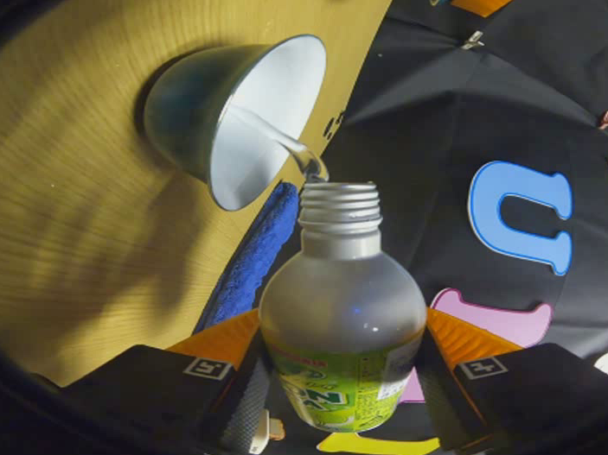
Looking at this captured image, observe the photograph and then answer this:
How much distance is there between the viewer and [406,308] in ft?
0.30

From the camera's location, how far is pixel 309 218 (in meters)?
0.10

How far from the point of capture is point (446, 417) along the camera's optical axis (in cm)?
6.2

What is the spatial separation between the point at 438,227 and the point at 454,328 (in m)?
0.51

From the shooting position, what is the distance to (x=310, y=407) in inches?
4.15

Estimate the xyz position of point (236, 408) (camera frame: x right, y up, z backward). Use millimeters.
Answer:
(-22, -61, -66)

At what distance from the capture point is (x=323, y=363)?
0.09 metres

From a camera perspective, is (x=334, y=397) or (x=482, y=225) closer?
(x=334, y=397)

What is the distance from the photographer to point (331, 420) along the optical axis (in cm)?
10.4

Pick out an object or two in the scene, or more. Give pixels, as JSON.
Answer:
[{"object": "water bottle", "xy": [342, 319]}]

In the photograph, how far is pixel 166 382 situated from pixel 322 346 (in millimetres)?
53

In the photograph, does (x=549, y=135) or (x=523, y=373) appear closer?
(x=523, y=373)

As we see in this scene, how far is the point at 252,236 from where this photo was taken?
0.32 m

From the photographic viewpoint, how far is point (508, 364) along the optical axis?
0.206ft

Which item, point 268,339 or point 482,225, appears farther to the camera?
point 482,225

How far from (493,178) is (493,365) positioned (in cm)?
62.2

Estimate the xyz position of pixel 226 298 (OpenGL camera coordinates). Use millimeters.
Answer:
(-84, -84, -286)
